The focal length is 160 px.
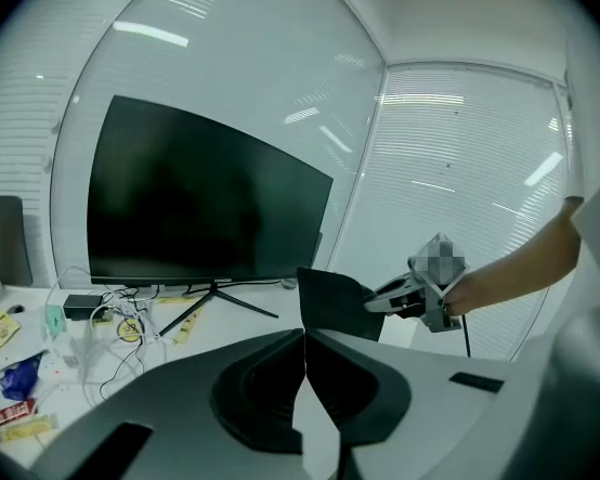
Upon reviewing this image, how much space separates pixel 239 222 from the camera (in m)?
0.381

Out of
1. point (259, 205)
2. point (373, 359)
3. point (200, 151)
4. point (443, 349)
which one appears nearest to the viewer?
point (373, 359)

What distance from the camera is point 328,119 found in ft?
2.233

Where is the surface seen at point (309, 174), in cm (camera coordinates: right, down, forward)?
(2.6, -19.4, 47.1)

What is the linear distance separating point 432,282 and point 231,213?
0.410m

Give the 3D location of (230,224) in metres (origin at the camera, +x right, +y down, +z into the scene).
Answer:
(-0.163, -0.036, 0.366)

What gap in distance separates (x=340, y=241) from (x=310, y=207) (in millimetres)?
594

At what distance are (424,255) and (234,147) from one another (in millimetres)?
416

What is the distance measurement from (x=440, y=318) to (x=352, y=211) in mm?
873

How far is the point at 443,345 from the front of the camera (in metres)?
0.534

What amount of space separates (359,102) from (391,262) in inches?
37.53

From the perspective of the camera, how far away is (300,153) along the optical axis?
0.647m

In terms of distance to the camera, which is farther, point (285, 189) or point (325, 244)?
point (325, 244)

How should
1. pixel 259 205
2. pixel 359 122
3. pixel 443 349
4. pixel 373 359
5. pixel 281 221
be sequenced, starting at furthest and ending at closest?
pixel 359 122 > pixel 443 349 > pixel 281 221 > pixel 259 205 > pixel 373 359

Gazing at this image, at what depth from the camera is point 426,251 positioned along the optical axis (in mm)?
212

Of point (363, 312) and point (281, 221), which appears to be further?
point (281, 221)

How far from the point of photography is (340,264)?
3.424 ft

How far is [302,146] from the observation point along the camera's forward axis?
25.25 inches

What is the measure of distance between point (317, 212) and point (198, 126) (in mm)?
401

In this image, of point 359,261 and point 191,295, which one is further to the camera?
point 359,261

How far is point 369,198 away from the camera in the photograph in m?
0.934

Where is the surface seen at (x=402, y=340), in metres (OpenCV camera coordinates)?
(0.387, 0.380, 0.490)

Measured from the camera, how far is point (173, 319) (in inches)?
12.70
